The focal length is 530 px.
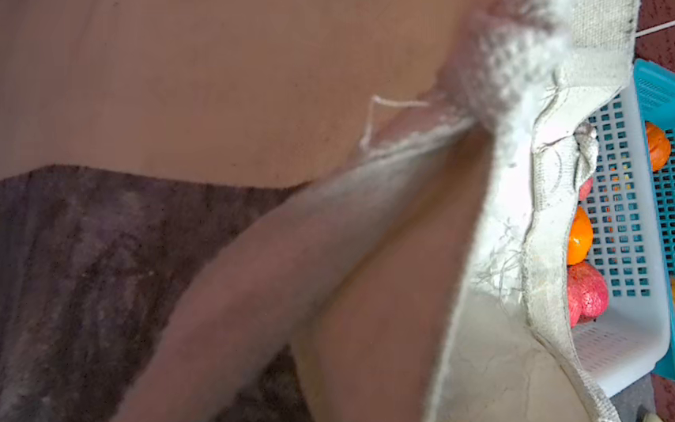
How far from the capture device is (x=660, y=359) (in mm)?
506

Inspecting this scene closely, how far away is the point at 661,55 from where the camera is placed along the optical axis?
76.3 cm

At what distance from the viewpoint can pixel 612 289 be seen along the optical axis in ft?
1.836

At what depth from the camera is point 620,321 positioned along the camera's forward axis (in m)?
0.548

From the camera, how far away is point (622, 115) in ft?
1.823

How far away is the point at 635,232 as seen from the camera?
0.548m
